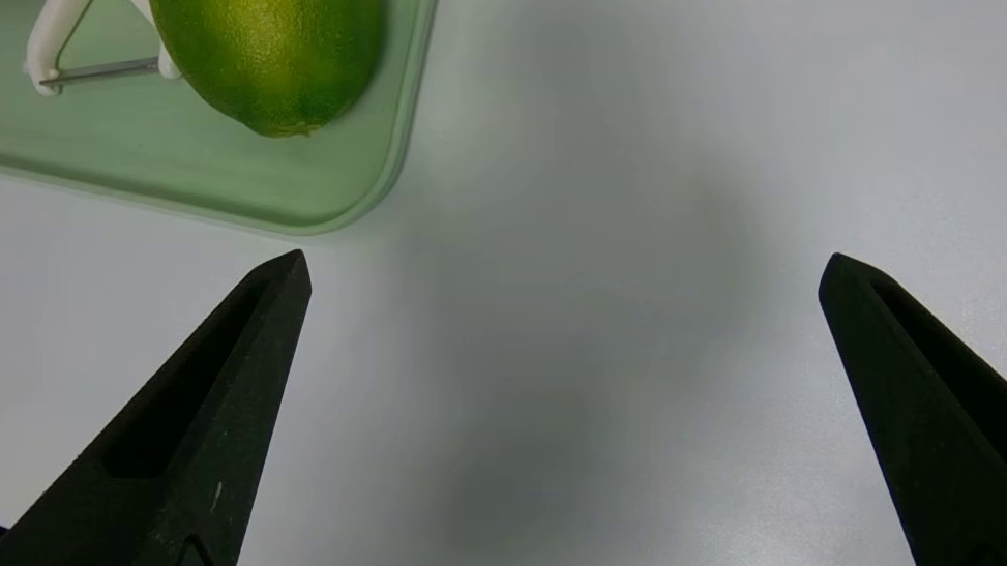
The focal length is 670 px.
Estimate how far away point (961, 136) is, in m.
0.190
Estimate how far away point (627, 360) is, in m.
0.212
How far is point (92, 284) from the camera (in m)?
0.261
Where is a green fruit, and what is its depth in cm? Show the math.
Position in the image: (266, 4)
Edges: (159, 32), (382, 32)
Size in pixels = 382 - 159 = 223 px
Actual size ~ 6.3 cm
Distance = focal length * actual size / size in pixels = 670 * 6.3 / 223 = 18.9 cm
